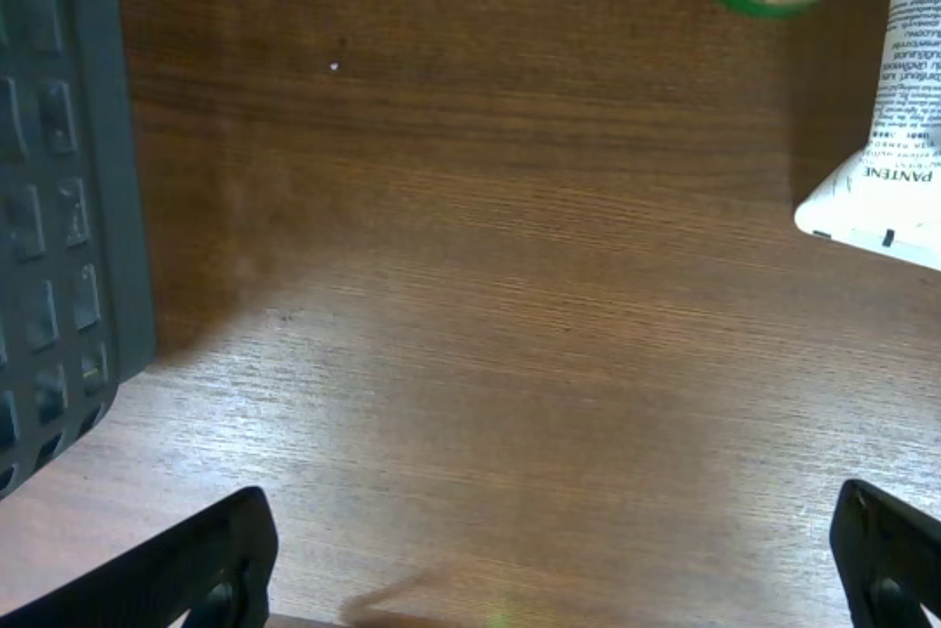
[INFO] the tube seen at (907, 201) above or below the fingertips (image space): above
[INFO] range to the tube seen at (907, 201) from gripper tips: 18.4 cm
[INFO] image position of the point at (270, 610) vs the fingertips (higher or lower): lower
